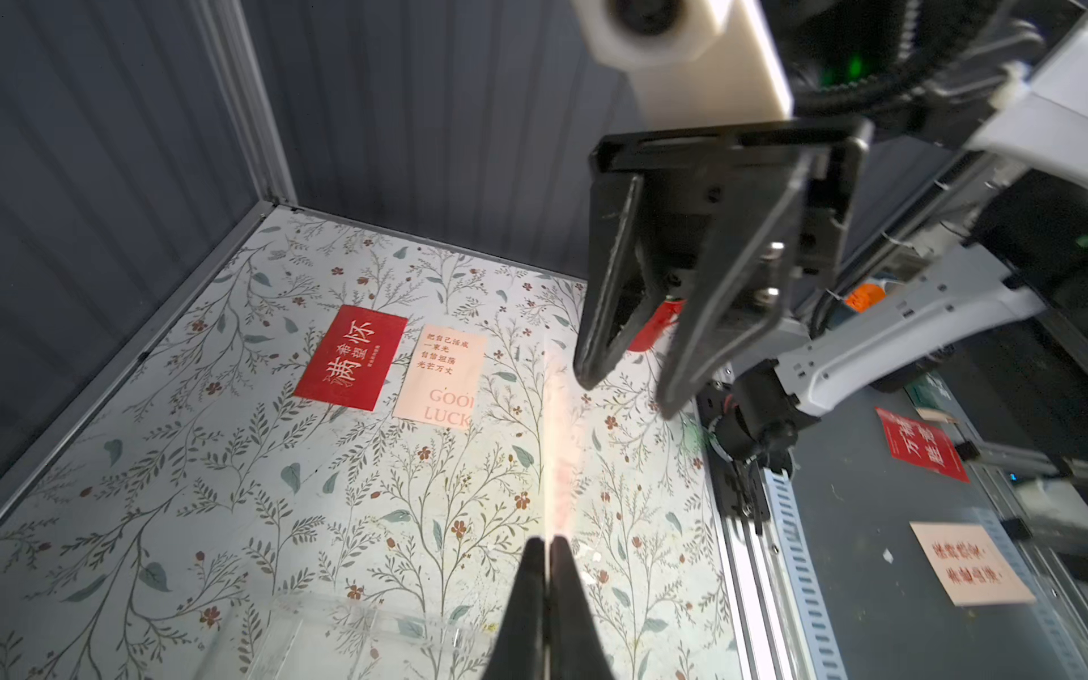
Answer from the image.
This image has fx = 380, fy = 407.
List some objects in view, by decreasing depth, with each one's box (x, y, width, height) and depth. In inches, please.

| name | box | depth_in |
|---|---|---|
| red card | [876, 408, 94, 75] | 26.3 |
| pink card | [911, 522, 124, 84] | 21.6 |
| pink card | [393, 325, 94, 105] | 19.9 |
| red card | [294, 305, 113, 106] | 19.4 |
| clear plastic box | [197, 594, 298, 86] | 13.3 |

